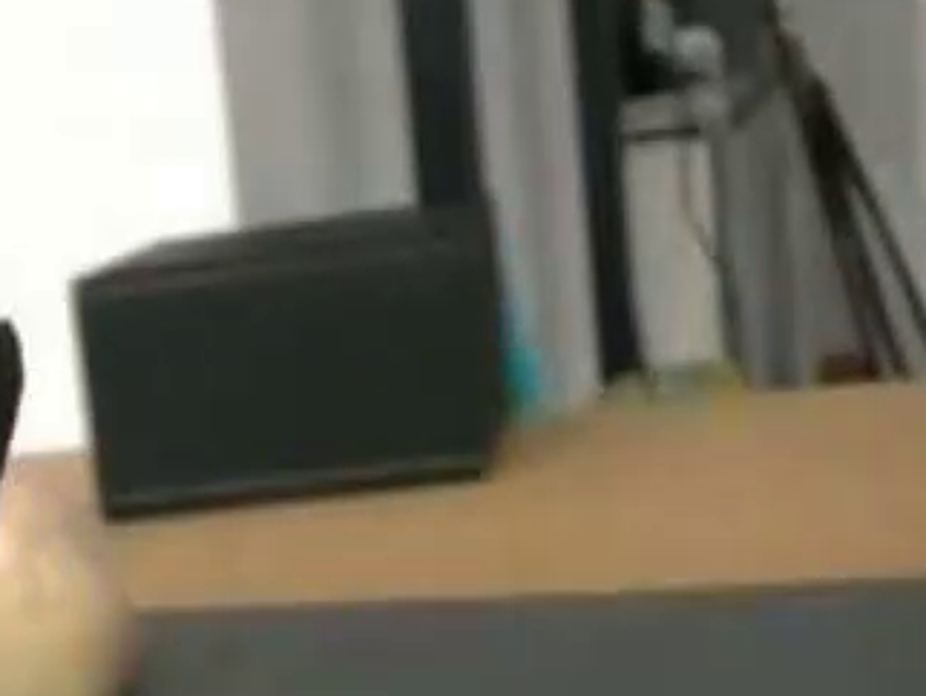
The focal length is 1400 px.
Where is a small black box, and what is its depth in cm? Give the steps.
Pixel: (312, 352)
Edges: (85, 382), (503, 334)
Size in pixels = sqrt((503 - 85)^2 + (382 - 334)^2) = 421 px
Physical size ≈ 21.2 cm
Depth = focal length * physical size / size in pixels = 1400 * 21.2 / 421 = 70.5 cm
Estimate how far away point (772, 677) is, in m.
0.44
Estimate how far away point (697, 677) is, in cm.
44.8
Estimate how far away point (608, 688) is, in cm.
44.7
